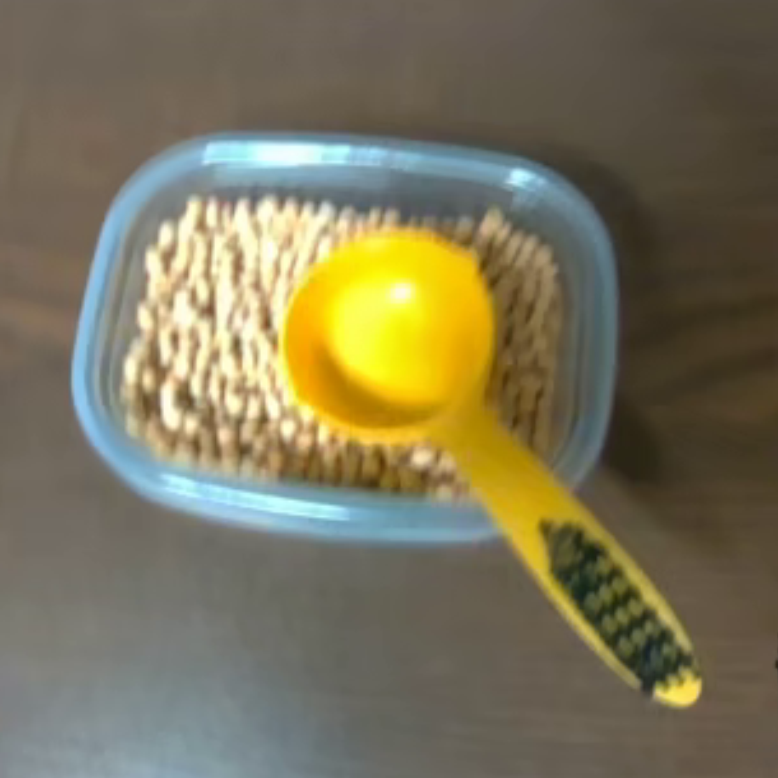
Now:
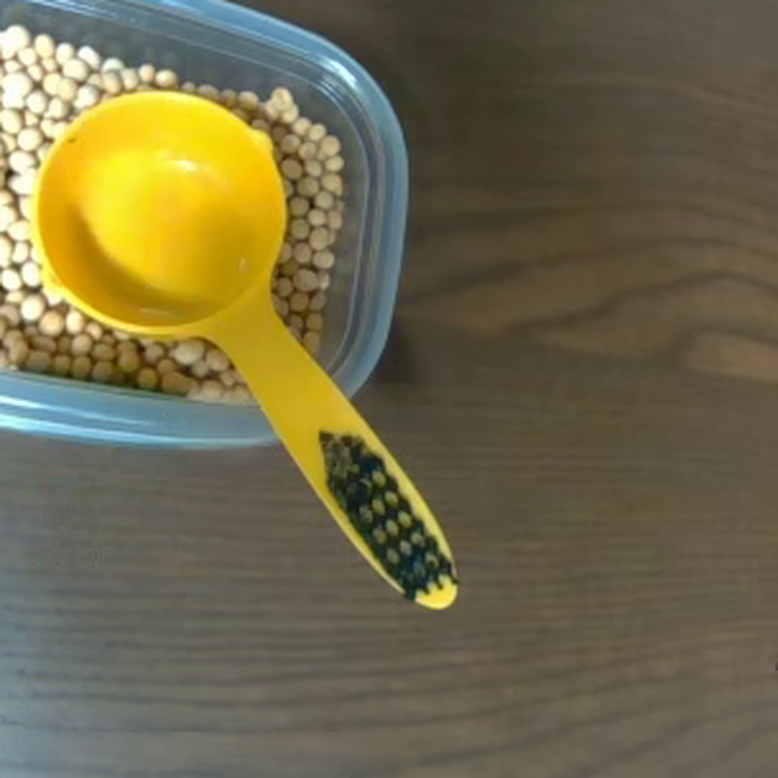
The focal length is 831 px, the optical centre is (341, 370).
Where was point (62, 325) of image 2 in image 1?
[313, 438]
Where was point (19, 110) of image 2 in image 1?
[274, 262]
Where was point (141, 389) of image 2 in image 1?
[382, 491]
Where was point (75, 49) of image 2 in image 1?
[316, 207]
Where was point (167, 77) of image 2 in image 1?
[392, 217]
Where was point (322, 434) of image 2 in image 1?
[543, 524]
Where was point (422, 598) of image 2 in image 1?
[662, 691]
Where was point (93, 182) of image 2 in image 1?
[331, 316]
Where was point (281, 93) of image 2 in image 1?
[494, 213]
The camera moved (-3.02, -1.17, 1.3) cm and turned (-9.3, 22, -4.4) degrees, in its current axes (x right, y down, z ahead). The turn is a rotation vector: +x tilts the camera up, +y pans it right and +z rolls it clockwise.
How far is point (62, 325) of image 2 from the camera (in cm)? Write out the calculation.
In image 1: (313, 438)
Lens distortion: small
With the camera's turn undone = (313, 438) rotated by (9.3, -22, 4.4) degrees = (-29, 285)
Parallax in x = -29 − 62 = -91 px
Pixels from centre = -29 − 341 = -370 px
Depth = (focal length × move right − pixels from centre × move ahead) / parallax = (831 × (-3.02) − (-370) × 1.3) / (-91) = (-2509.62 − (-481)) / (-91) = -2028.62 / (-91) = 22.3 cm
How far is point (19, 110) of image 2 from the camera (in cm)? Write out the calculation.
In image 1: (274, 262)
Lens distortion: small
With the camera's turn undone = (274, 262) rotated by (9.3, -22, 4.4) degrees = (-69, 79)
Parallax in x = -69 − 19 = -88 px
Pixels from centre = -69 − 341 = -410 px
Depth = (focal length × move right − pixels from centre × move ahead) / parallax = (831 × (-3.02) − (-410) × 1.3) / (-88) = (-2509.62 − (-533)) / (-88) = -1976.62 / (-88) = 22.5 cm
